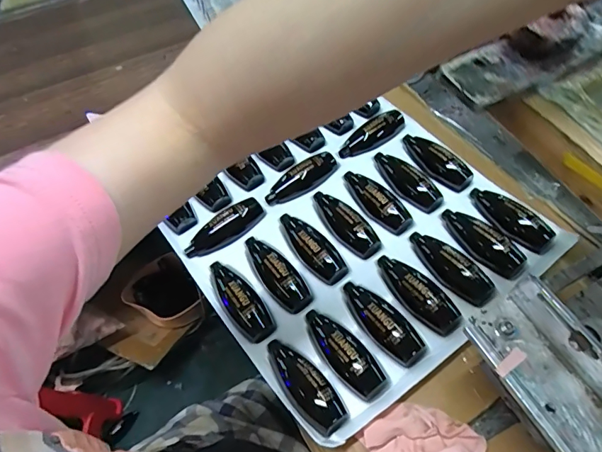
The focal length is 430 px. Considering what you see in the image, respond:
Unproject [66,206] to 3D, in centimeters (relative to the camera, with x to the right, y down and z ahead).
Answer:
(-9.7, -0.8, 17.9)

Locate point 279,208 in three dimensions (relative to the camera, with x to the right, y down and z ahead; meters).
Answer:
(-0.027, -0.021, 0.530)

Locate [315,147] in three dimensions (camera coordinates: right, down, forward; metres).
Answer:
(0.020, -0.106, 0.581)

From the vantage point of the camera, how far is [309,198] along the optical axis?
535mm

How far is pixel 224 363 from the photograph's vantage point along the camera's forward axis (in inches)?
51.14

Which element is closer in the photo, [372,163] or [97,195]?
[97,195]

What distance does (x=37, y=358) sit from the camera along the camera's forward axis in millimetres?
197

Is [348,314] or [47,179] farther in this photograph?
[348,314]

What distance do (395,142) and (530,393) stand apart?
372 mm

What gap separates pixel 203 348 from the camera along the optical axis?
50.92 inches

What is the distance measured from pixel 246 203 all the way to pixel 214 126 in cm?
31.4

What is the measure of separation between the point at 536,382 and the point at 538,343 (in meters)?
0.03

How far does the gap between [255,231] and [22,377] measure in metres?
0.33

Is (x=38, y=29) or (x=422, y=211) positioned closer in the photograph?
(x=422, y=211)

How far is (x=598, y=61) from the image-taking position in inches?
8.29

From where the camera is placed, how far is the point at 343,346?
416 mm

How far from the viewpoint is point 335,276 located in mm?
470

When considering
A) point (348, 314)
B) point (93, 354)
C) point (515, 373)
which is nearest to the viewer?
point (515, 373)

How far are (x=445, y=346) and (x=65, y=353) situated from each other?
0.92m

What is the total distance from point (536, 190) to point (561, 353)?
33.4 cm

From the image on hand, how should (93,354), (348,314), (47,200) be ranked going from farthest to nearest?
1. (93,354)
2. (348,314)
3. (47,200)

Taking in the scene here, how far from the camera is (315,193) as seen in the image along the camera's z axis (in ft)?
1.76

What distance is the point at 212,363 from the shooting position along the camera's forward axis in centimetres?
129.9
